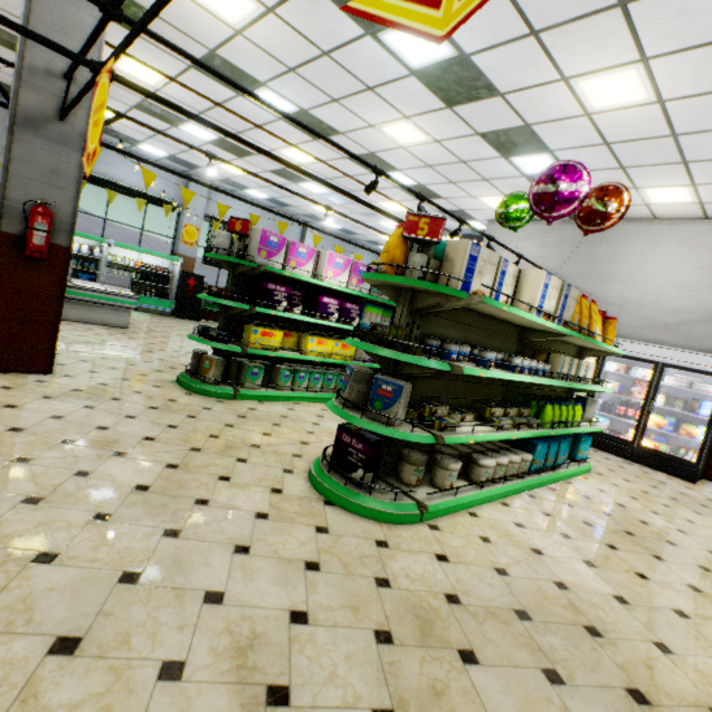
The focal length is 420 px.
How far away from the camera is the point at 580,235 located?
991 centimetres

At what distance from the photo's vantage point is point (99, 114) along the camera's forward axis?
308cm

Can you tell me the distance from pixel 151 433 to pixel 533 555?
11.8ft

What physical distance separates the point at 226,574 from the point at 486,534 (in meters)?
2.19

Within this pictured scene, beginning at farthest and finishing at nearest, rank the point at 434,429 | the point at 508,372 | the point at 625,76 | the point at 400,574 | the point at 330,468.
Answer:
the point at 625,76, the point at 508,372, the point at 330,468, the point at 434,429, the point at 400,574

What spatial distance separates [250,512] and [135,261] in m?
13.5

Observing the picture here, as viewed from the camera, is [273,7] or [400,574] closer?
[400,574]

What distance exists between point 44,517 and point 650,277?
10.6 meters

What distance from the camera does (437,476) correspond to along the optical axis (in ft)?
12.6

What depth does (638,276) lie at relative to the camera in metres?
8.93

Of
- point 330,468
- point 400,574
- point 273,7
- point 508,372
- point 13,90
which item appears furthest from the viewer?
point 273,7

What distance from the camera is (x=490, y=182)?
9010 mm

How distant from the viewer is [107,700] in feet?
4.98

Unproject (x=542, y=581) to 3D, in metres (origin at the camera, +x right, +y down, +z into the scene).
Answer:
(1.35, 1.62, 2.94)

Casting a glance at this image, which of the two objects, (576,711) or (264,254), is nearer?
(576,711)

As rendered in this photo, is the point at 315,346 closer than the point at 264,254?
No

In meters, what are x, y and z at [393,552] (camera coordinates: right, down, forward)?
(0.26, 1.38, 2.89)

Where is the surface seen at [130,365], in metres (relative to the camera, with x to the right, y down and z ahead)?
(-3.48, 0.15, 6.54)

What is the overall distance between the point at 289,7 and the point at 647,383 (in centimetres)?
879

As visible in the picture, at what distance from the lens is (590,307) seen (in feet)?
17.3

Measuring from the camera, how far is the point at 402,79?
19.9 feet

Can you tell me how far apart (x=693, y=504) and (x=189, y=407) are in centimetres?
710

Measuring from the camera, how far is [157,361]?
724 centimetres
